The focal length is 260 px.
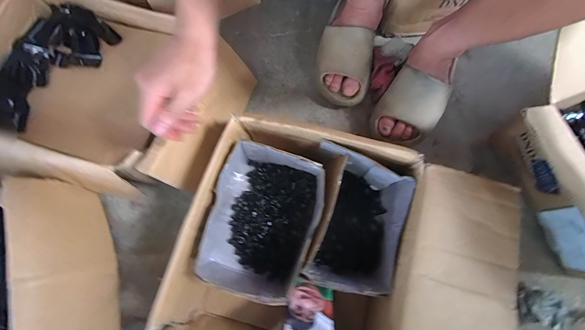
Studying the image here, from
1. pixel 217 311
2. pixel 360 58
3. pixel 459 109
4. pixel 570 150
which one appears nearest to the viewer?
pixel 570 150

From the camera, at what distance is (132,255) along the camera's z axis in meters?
0.48

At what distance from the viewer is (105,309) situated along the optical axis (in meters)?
0.43

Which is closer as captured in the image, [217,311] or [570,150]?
[570,150]

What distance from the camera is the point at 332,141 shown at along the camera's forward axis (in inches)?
15.38

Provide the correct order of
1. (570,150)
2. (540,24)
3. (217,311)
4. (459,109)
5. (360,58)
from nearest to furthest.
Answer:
(540,24)
(570,150)
(217,311)
(360,58)
(459,109)

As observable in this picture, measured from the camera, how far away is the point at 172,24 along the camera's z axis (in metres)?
0.45

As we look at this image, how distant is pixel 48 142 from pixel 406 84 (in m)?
0.62

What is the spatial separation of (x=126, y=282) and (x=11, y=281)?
15.0 centimetres

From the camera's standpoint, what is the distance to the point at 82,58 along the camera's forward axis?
0.48 m

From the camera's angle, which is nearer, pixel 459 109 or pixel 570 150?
pixel 570 150

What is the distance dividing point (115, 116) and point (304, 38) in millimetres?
411

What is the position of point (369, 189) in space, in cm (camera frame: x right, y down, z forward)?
(13.6, 4.4, 46.8)

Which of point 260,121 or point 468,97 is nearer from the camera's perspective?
point 260,121

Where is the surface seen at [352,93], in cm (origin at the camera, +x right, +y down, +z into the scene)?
(11.8, -14.0, 51.9)

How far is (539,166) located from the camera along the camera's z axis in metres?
0.43

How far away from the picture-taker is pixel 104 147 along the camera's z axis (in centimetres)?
44.8

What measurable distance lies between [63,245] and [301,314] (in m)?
0.38

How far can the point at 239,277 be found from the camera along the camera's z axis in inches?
17.37

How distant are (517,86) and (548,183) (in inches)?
9.99

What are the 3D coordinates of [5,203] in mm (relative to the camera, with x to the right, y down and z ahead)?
(-398, 54, 366)

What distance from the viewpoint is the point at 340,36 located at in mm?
489

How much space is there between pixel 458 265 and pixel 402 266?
7.2cm
